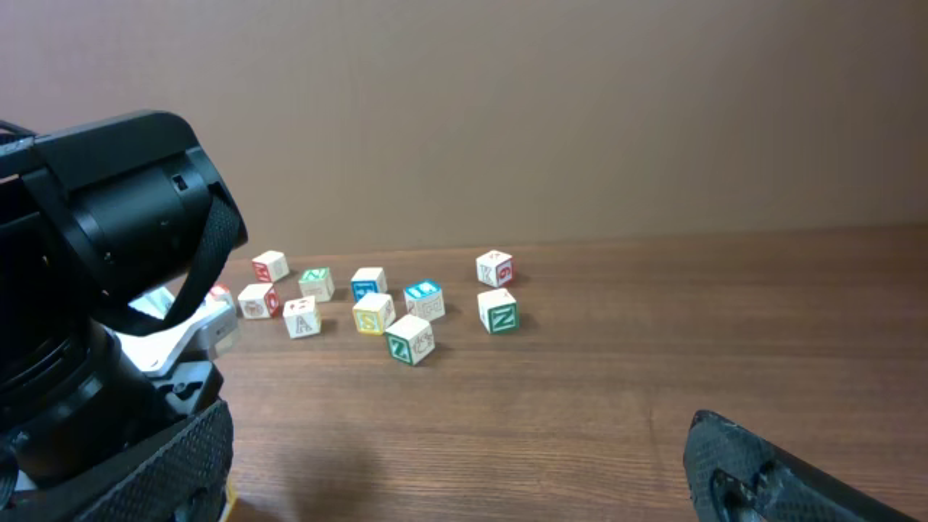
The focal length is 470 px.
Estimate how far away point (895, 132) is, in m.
0.522
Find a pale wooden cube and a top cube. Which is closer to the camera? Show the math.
Pale wooden cube: at (374, 313), depth ≈ 46.3 cm
Top cube: at (495, 263), depth ≈ 52.2 cm
Depths: 46.3 < 52.2
Closer to the camera: pale wooden cube
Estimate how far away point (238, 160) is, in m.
0.639
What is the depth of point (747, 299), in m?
0.454
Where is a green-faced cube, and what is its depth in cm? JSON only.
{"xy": [316, 284], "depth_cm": 54.0}
